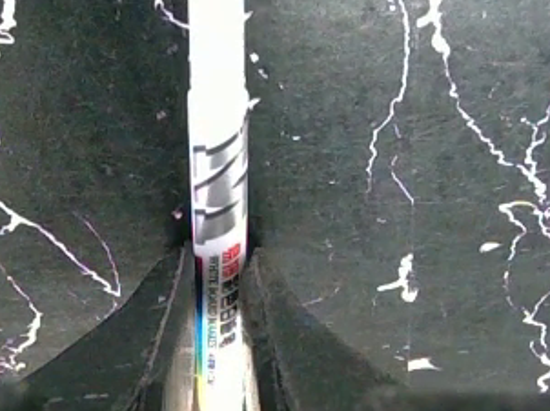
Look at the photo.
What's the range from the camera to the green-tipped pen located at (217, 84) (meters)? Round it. 0.11 meters.
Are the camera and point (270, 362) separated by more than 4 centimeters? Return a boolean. True
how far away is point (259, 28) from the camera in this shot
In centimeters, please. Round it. 11 centimeters.
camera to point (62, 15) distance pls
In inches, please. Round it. 4 inches.
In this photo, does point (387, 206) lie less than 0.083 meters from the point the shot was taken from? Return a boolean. False
